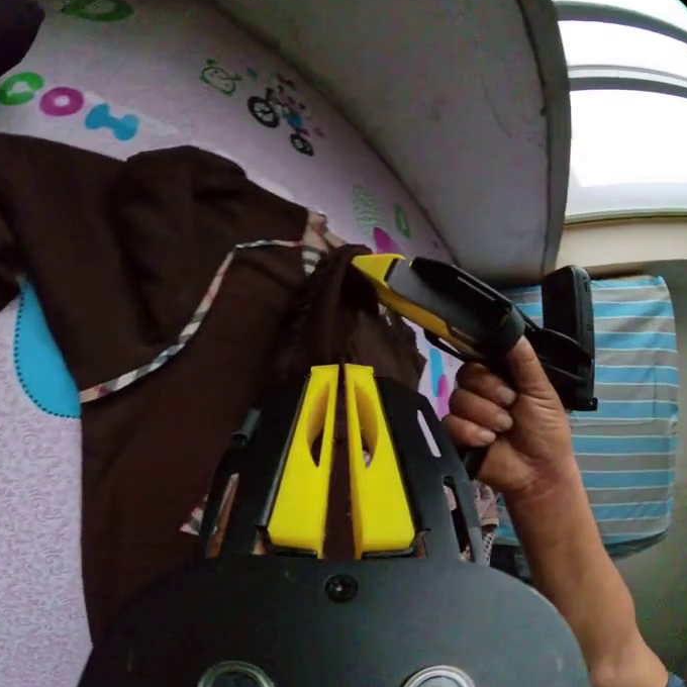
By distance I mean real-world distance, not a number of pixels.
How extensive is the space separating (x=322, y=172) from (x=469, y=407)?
1.309 ft

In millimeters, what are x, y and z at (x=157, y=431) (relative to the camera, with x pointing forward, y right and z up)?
(158, -125, -57)

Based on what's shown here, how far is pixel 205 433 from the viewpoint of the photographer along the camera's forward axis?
0.189m

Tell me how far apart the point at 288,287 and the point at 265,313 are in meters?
0.046

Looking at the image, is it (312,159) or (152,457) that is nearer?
(152,457)

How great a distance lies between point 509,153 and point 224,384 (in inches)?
28.44

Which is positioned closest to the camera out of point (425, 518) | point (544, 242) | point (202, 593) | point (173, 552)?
point (202, 593)

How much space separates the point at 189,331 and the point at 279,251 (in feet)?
0.446

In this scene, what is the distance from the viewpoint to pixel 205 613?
1.33 inches

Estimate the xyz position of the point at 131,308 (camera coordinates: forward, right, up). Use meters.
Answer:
(0.160, -0.143, 0.027)

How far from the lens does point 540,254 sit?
96.6 centimetres

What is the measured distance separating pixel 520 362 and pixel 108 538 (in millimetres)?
278

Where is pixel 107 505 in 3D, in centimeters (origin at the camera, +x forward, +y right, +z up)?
(11.9, -14.8, -9.7)

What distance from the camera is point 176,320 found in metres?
0.181

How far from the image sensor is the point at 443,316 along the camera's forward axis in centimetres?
15.8

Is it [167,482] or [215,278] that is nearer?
[167,482]

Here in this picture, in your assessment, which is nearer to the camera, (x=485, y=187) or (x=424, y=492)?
(x=424, y=492)

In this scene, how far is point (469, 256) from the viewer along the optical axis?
3.508 ft

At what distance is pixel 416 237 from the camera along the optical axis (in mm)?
720

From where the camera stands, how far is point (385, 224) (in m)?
0.562

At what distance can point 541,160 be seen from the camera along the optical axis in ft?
1.631

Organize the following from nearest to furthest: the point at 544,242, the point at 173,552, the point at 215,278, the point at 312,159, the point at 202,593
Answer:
the point at 202,593 → the point at 173,552 → the point at 215,278 → the point at 312,159 → the point at 544,242
